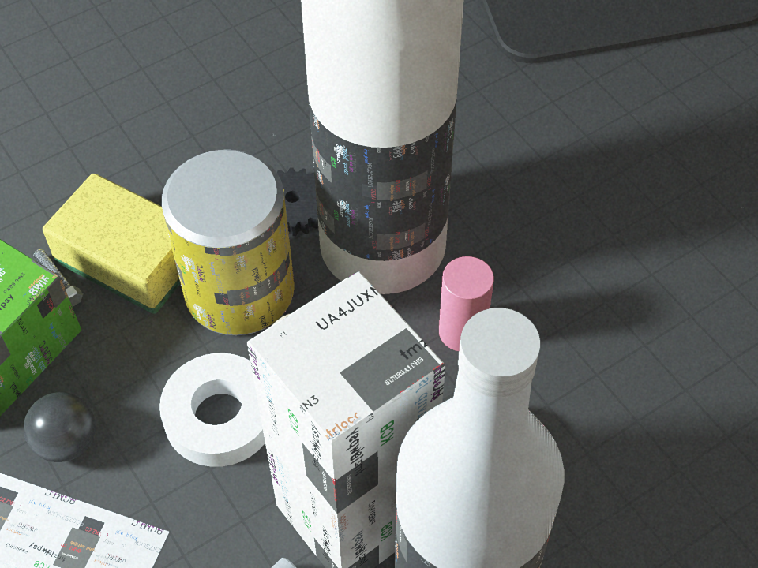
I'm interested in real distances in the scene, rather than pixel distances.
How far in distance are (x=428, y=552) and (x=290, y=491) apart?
0.15m

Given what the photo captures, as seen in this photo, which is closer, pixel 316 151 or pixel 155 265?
pixel 316 151

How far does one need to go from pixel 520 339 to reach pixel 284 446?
0.21 m

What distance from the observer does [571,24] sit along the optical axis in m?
0.96

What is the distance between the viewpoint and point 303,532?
72.6cm

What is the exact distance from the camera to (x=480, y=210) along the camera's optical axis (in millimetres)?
874

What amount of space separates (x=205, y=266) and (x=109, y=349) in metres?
0.11

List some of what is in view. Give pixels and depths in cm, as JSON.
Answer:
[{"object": "bolt", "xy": [71, 290], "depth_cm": 82.3}, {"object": "cylinder", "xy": [463, 297], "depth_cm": 75.7}]

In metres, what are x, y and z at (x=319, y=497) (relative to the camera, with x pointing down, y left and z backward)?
(0.111, 0.031, -0.640)

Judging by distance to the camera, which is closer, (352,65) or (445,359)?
(352,65)

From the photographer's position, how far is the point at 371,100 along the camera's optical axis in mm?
673

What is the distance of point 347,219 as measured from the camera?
2.541 feet

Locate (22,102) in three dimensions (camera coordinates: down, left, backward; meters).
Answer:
(-0.137, 0.269, -0.931)

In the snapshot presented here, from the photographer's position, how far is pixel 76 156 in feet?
2.96

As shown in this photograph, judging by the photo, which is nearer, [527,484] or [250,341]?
[527,484]

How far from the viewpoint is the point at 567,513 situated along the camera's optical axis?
74.9 cm

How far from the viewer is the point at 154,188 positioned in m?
0.89

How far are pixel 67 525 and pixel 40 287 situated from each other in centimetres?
14.6
